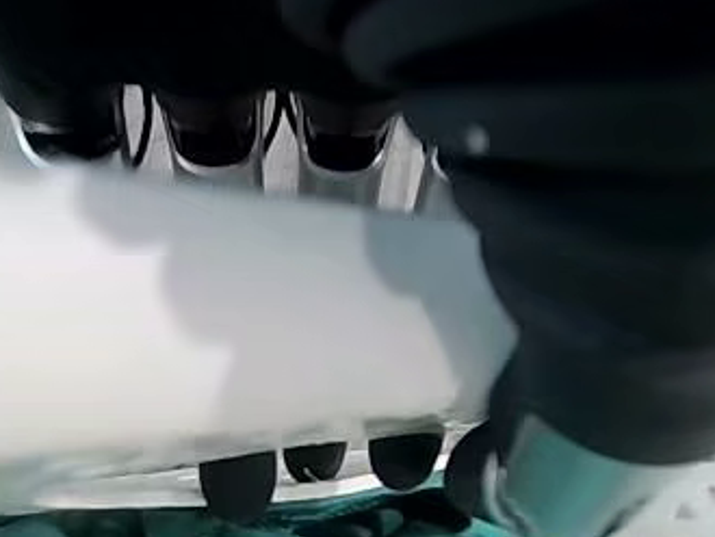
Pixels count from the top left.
Input: Taking depth into account, what's the distance between the surface at <575, 85> and the surface at <341, 306>? Reply in plain English.
Output: About 3.4 centimeters.
Input: Let me know the depth of the surface at <341, 306>. Reply in plain English.
Output: Roughly 8.0 centimeters from the viewpoint.
Input: How much distance separates the camera from the surface at <575, 85>? Reply in plain English.
Output: About 5.8 centimeters.
Input: Estimate the distance from the camera to the surface at <55, 213>. Reply in plain English.
Output: Around 6.3 centimeters.
